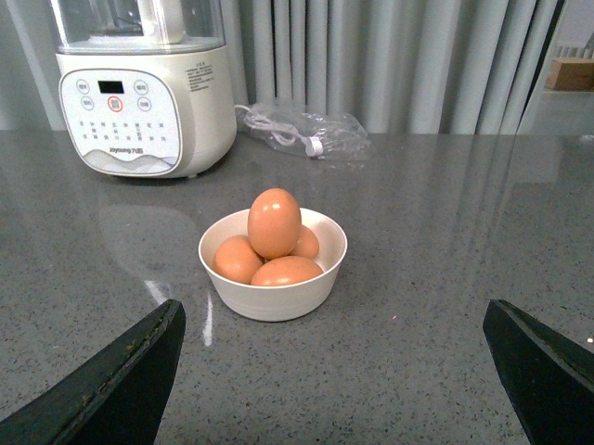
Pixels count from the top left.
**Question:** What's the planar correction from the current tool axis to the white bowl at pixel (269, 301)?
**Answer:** Shift 2.8 cm left and 10.5 cm down.

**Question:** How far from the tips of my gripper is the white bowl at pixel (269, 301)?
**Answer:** 16.3 cm away.

